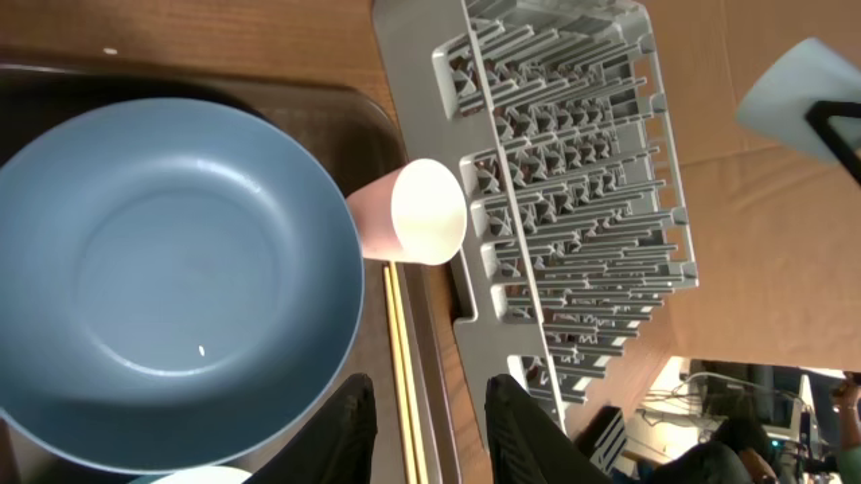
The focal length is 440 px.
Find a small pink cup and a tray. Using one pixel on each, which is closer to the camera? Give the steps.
Small pink cup: at (408, 209), depth ≈ 32.0 cm
Tray: at (51, 88), depth ≈ 23.8 cm
Compare the depths: 23.8 < 32.0
Closer: tray
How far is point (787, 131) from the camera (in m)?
0.351
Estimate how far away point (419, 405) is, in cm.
40.0
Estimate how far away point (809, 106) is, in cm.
33.3
